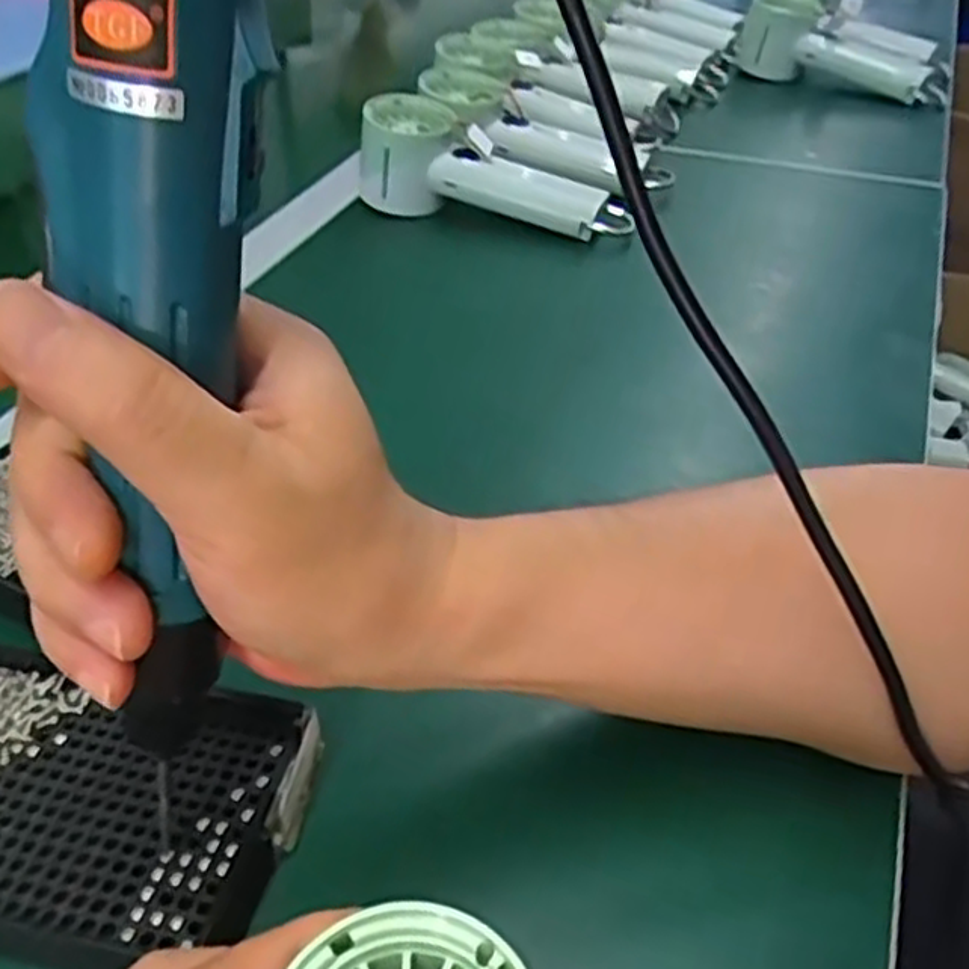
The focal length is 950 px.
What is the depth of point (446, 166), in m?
0.617
